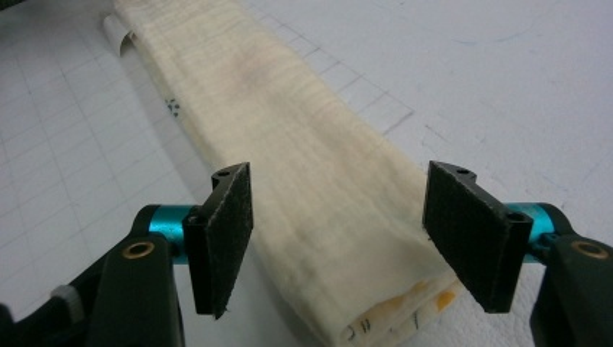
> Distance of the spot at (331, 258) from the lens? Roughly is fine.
Roughly 0.09 m
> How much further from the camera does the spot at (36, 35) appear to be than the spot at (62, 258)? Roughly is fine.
Roughly 0.11 m
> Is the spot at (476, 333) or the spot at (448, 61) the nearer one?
The spot at (476, 333)
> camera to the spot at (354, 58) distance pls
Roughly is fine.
Roughly 0.19 m
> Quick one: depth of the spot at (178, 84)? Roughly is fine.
Roughly 0.18 m
